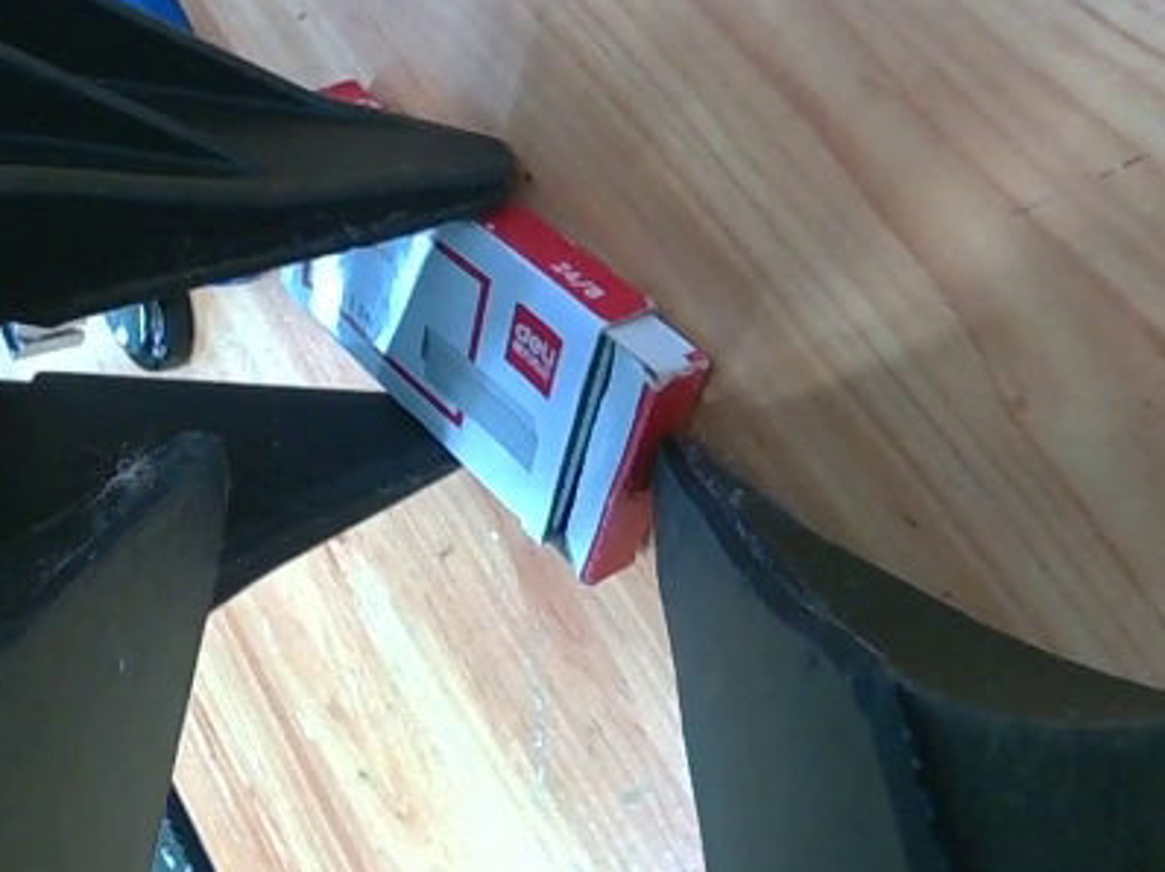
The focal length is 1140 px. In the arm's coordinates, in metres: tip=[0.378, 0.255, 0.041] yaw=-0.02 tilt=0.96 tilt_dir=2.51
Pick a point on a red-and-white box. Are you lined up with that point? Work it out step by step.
Red-and-white box: pixel (542, 367)
Where the gripper would land if it went straight down: (520, 434)
Offset right in the image ≈ 0.004 m
Offset up in the image ≈ 0.011 m
Image right, in the arm's axes = (cos(yaw), sin(yaw)) = (cos(-0.02), sin(-0.02)) = (1.000, -0.020)
Image up, in the arm's axes = (-sin(yaw), cos(yaw)) = (0.020, 1.000)
Move = offset right × image right + offset up × image up = 0.004 × (1.000, -0.020) + 0.011 × (0.020, 1.000) = (0.004, 0.011) m
New position = tip + move = (0.378, 0.255) + (0.004, 0.011) = (0.382, 0.266) m
Length of the move = √(0.004² + 0.011²) = 0.012 m
Lined up (within 0.02 m)? 0.012 < 0.02, so yes
